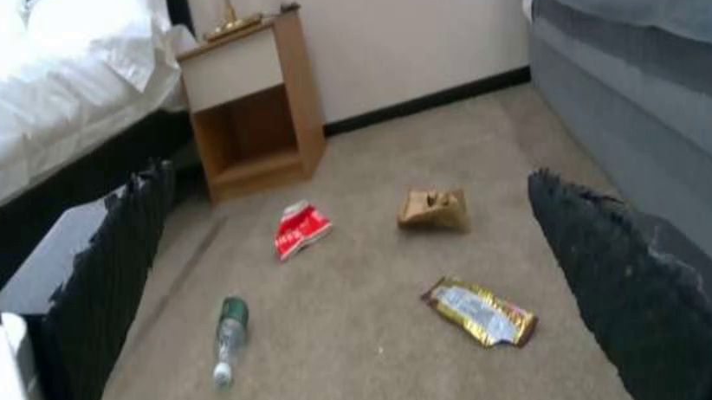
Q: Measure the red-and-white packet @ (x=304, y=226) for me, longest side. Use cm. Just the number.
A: 14.3
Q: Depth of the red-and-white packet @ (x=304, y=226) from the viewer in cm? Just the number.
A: 115.3
